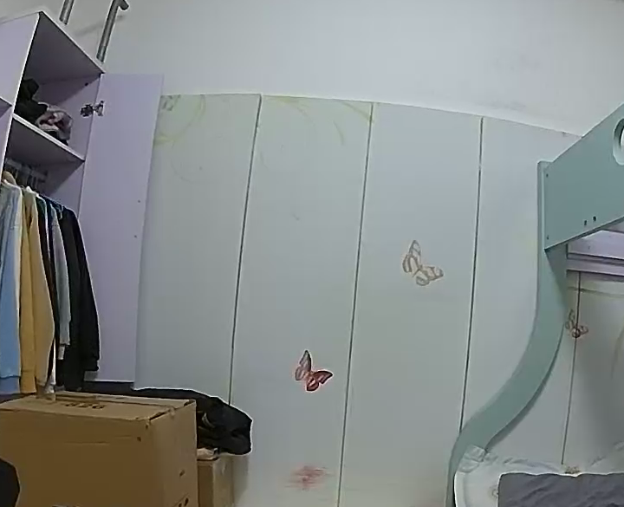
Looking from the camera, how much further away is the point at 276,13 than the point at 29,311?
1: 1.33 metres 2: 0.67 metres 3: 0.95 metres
2
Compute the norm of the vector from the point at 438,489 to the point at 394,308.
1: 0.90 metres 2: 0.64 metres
2
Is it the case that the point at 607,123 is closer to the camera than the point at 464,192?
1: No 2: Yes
2
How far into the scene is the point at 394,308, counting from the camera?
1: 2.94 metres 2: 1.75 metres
2
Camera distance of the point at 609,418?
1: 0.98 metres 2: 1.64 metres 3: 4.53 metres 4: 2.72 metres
2
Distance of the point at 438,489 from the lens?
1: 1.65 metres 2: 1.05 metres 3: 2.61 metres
1
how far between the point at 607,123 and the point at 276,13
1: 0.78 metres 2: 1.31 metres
2
